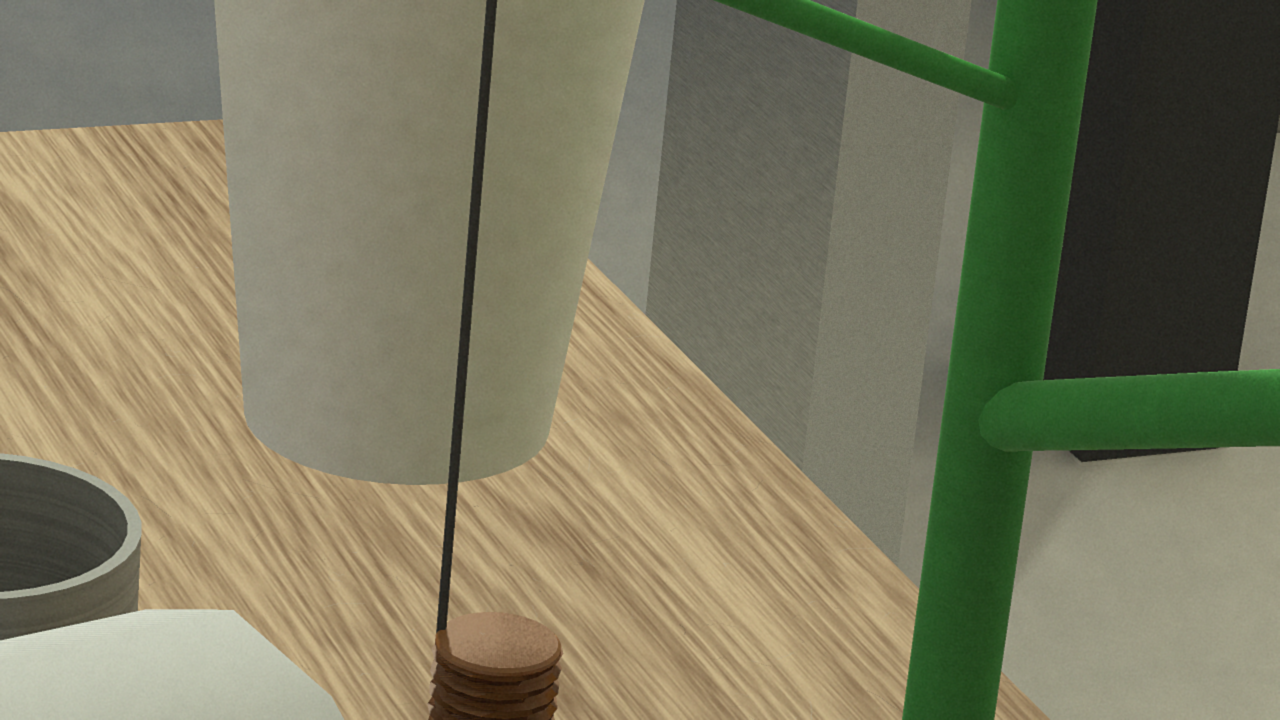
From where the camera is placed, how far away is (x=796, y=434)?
2.222m

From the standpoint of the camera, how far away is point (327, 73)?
72.7cm

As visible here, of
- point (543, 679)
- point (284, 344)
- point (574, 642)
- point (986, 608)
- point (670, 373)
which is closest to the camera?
point (543, 679)

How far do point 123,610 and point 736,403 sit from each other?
144.7 cm

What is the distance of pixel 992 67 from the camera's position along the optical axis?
2.176 feet

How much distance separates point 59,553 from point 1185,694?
165.0 cm

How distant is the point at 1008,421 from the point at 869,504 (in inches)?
62.03

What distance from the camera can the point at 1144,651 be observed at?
2.518 m

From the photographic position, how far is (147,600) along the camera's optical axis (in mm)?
1056

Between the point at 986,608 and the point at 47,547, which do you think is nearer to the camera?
the point at 986,608

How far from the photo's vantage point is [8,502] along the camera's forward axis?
894 mm

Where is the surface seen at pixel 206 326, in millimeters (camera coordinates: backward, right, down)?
(-1225, -133, -10)

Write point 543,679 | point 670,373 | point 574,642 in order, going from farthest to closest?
1. point 670,373
2. point 574,642
3. point 543,679

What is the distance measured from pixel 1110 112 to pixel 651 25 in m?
0.927

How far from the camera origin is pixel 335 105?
73.0cm

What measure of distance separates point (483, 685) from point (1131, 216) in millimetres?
2136

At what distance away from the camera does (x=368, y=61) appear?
723 mm

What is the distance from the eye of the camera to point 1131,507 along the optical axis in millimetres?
2714

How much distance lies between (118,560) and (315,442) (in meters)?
0.099

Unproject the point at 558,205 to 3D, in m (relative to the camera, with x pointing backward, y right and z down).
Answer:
(-0.751, -0.015, -0.029)

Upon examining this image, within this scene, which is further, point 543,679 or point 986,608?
point 986,608

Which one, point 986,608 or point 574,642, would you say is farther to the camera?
point 574,642

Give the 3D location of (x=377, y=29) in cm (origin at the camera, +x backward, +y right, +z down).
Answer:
(-72.0, -4.7, -5.9)
